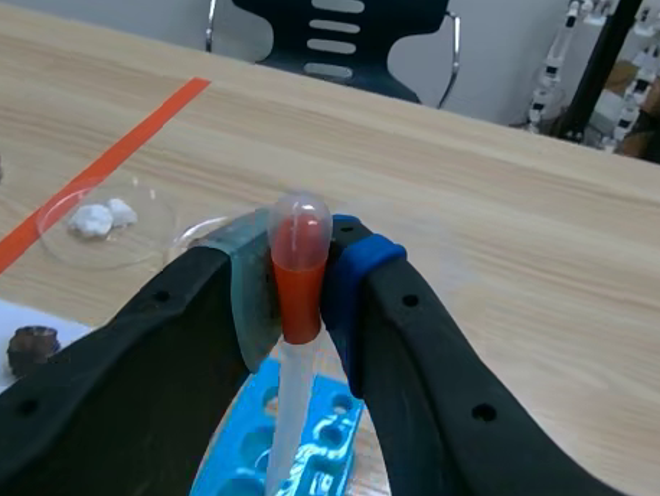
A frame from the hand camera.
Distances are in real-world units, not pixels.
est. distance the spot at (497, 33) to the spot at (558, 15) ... 22.8 cm
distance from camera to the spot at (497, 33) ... 167.8 cm
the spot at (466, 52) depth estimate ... 168.6 cm
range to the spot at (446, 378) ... 7.1 cm
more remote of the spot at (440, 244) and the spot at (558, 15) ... The spot at (558, 15)
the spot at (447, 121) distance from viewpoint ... 58.7 cm
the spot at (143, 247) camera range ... 39.5 cm
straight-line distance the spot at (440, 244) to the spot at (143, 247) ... 21.9 cm
